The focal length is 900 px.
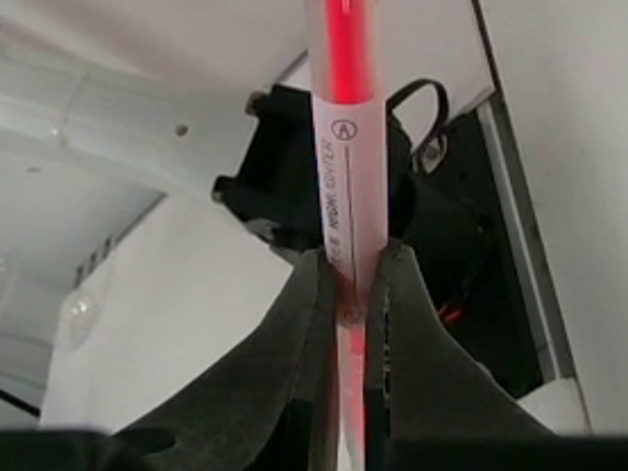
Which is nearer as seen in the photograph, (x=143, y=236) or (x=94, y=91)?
(x=94, y=91)

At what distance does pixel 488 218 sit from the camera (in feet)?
1.633

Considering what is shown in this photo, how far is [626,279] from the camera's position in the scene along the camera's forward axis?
1.350ft

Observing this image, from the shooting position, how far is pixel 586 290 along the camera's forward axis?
42.9 centimetres

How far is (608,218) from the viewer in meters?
0.436

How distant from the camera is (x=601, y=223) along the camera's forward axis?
0.437 meters

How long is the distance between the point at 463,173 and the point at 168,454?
0.481 metres

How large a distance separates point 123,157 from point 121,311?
0.460 metres

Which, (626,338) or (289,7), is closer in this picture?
(626,338)

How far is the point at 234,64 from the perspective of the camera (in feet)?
2.673

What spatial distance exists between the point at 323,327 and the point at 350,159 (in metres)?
0.030

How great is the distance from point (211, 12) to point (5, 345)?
1.894ft

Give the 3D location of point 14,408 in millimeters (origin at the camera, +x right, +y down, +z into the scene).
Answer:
(-395, 228, 1254)

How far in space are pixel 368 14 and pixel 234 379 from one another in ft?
0.165

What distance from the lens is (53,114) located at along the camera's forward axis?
0.464m

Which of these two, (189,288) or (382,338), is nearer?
(382,338)

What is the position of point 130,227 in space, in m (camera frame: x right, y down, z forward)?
(-0.193, -0.010, 0.976)

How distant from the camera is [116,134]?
45.4 centimetres

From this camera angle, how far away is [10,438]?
36mm

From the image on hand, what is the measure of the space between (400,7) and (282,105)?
292 millimetres

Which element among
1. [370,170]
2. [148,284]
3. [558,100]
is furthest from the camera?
[148,284]

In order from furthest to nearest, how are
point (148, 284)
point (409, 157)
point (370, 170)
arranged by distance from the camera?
point (148, 284) > point (409, 157) > point (370, 170)

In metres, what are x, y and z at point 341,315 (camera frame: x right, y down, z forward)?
(0.004, 0.010, 0.112)
